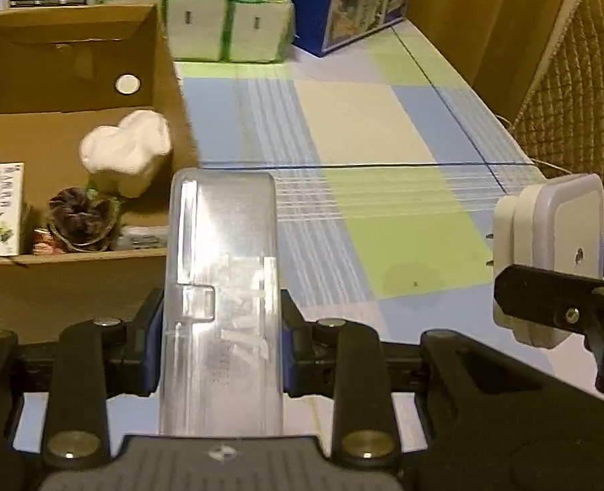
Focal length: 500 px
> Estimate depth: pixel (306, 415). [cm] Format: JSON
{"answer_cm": 34.3}
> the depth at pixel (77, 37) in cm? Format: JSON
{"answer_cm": 44.6}
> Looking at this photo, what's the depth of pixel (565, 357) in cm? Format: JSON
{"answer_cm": 41.7}
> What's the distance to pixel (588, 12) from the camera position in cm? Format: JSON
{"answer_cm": 87.5}
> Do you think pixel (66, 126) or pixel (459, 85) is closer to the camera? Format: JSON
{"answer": "pixel (66, 126)"}
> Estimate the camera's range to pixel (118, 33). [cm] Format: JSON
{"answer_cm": 45.9}
